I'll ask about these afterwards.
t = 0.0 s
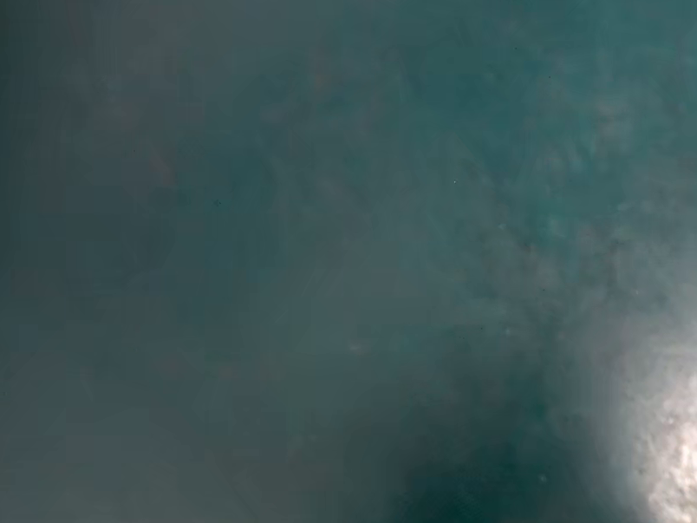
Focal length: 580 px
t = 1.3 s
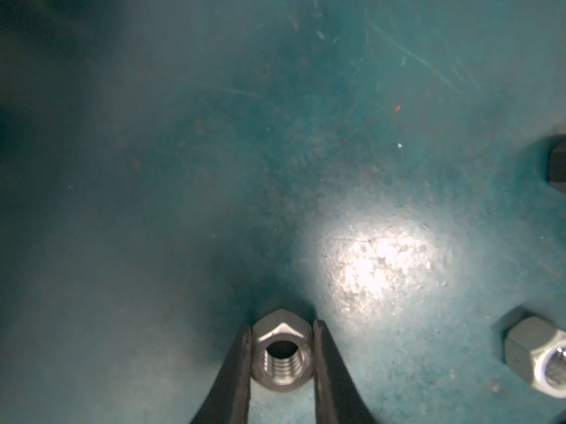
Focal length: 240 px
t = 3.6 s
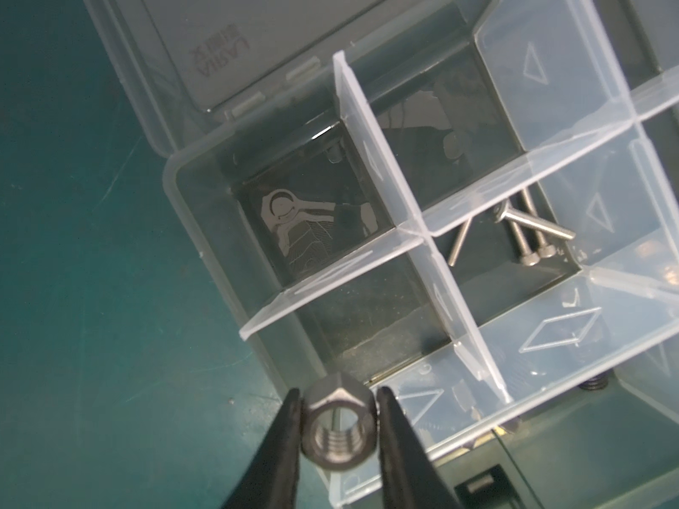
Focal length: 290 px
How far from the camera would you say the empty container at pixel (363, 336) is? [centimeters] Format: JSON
{"value_cm": 15.3}
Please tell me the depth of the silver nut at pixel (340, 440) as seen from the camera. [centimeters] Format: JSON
{"value_cm": 8.6}
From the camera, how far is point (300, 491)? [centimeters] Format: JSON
{"value_cm": 16.9}
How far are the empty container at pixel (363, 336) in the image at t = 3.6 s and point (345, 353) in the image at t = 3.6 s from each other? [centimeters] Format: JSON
{"value_cm": 1.3}
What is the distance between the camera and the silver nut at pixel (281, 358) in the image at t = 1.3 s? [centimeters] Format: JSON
{"value_cm": 9.3}
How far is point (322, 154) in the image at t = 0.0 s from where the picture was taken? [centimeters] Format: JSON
{"value_cm": 9.1}
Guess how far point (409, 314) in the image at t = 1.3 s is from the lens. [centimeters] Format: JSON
{"value_cm": 9.7}
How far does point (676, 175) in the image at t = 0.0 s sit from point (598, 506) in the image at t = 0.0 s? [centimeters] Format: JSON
{"value_cm": 4.9}
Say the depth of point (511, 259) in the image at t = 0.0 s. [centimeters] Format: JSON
{"value_cm": 8.4}
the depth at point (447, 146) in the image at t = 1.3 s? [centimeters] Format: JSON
{"value_cm": 8.7}
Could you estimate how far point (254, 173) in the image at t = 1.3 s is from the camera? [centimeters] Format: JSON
{"value_cm": 8.5}
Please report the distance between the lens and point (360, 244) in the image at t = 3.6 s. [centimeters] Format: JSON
{"value_cm": 15.0}
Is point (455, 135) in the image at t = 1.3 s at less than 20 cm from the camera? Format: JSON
{"value": true}
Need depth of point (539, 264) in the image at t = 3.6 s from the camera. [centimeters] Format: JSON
{"value_cm": 14.7}
